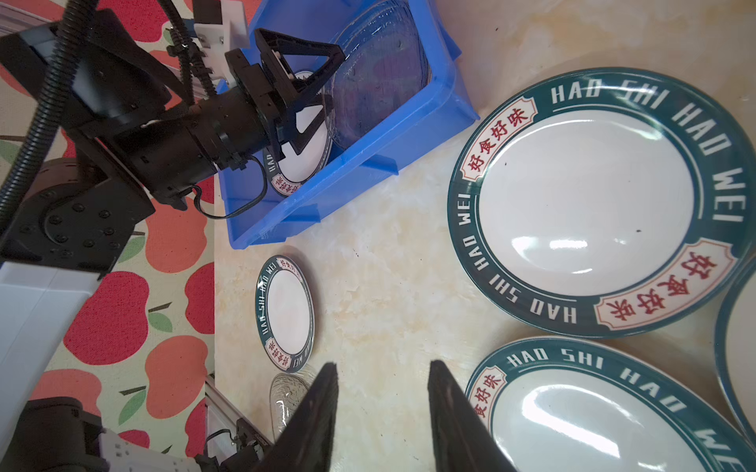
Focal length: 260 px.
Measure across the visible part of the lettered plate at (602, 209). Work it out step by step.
Actual size ≈ 17.4 cm
Edges: (601, 69), (601, 337)
Apparent size = 337 - 69 = 268 px
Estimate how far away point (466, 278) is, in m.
0.26
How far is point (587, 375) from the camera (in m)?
0.20
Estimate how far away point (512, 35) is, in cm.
23.4
